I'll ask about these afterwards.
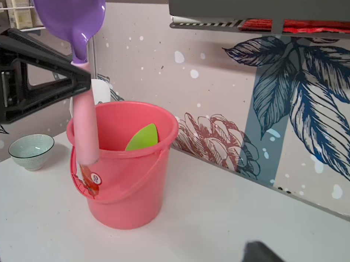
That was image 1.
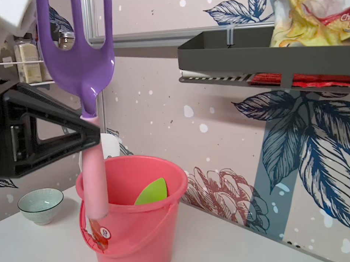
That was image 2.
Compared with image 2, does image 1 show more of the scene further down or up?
down

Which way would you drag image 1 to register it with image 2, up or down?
down

